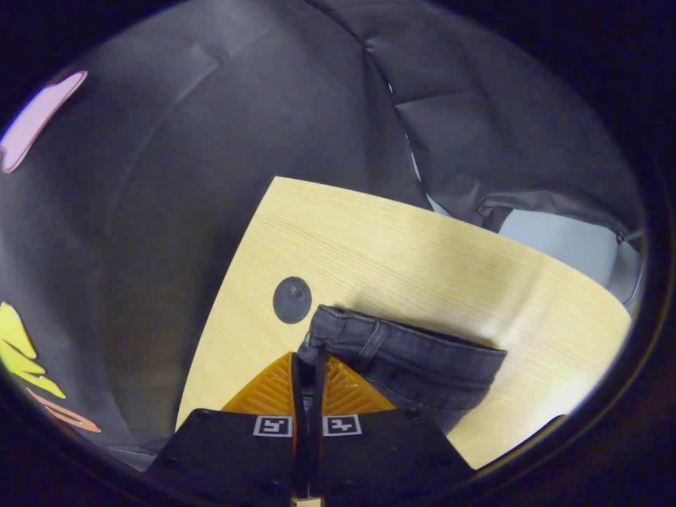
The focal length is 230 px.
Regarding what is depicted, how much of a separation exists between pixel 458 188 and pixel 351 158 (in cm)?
51.4

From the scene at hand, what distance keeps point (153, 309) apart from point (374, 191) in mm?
493

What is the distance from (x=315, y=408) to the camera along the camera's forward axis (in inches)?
2.99

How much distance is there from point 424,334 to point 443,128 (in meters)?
0.602

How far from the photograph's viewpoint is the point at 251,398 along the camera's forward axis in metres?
0.077

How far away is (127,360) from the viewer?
0.201 meters

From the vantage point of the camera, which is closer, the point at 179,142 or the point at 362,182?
the point at 179,142

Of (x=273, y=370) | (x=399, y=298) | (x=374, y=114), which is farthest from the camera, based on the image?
(x=374, y=114)

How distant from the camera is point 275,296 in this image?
252 millimetres

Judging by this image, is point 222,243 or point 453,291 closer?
point 453,291

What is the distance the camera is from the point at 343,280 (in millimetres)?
212

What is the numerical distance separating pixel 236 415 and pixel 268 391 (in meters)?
0.029

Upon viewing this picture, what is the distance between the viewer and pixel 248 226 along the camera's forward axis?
12.60 inches

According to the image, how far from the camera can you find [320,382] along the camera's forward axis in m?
0.098

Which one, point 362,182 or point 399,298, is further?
point 362,182

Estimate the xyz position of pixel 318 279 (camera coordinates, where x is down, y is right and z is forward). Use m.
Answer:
(0.031, -0.019, 0.228)

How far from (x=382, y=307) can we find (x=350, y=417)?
0.126 metres

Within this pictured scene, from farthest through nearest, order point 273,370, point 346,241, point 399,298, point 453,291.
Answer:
point 346,241
point 399,298
point 453,291
point 273,370

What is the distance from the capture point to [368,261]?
0.205 metres

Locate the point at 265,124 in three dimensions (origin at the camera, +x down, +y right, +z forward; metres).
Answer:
(-0.211, -0.096, 0.262)

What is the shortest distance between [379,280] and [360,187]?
0.297 m

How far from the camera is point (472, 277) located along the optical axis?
0.152 m

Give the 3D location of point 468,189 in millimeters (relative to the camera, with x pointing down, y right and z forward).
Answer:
(-260, 478, 686)
